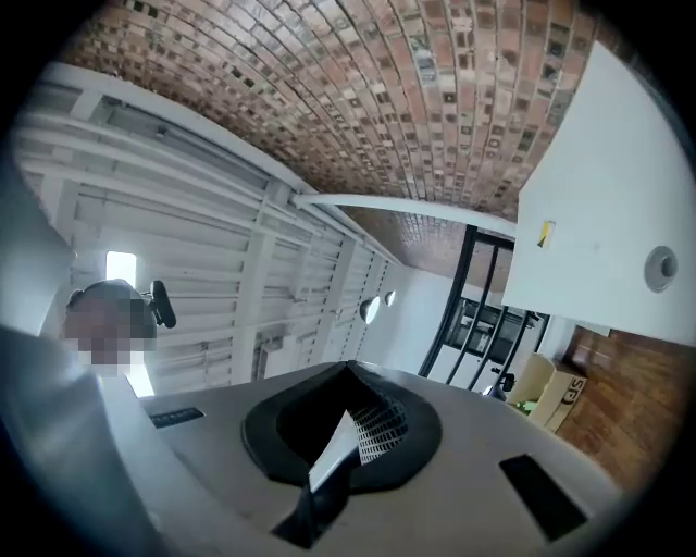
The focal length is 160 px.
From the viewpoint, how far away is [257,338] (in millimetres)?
2518

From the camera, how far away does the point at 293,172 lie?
1.480 meters

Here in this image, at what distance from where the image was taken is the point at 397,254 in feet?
16.219

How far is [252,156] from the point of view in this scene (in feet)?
3.992

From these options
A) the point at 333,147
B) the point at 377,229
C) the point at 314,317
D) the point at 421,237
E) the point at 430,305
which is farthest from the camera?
the point at 430,305

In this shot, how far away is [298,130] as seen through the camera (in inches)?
32.73

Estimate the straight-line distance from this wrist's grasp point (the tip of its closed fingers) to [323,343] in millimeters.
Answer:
4238

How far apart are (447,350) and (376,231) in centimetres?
545.8

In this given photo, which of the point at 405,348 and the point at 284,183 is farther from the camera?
the point at 405,348

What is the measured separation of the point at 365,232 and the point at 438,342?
263.1cm

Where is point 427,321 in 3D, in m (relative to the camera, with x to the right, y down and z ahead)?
(3.079, 1.584, 5.881)

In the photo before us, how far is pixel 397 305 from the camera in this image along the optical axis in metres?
6.557

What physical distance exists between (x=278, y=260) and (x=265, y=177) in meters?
1.261

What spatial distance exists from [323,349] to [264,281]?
8.726 feet

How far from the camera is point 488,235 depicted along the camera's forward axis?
1101 mm

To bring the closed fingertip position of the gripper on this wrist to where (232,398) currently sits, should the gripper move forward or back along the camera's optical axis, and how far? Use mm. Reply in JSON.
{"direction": "back", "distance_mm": 52}

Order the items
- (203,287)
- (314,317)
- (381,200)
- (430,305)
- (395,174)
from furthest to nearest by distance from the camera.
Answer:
(430,305) > (314,317) > (203,287) > (381,200) > (395,174)

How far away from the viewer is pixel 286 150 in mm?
1097

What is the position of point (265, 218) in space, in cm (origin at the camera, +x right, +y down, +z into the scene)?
(-97.7, -74.3, 177.6)

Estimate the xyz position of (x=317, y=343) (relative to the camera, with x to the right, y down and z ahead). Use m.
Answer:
(-0.801, 1.629, 4.072)

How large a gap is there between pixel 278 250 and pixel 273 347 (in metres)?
1.671

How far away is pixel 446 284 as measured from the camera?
18.765 feet

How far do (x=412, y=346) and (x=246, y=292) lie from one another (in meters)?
6.075

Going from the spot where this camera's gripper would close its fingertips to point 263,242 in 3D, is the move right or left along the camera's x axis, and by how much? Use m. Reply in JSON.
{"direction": "left", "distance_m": 1.029}

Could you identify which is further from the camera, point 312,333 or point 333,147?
point 312,333

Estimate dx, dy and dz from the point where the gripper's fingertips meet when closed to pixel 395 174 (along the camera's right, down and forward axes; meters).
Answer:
(0.370, -0.866, 1.005)

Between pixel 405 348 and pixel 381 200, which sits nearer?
pixel 381 200
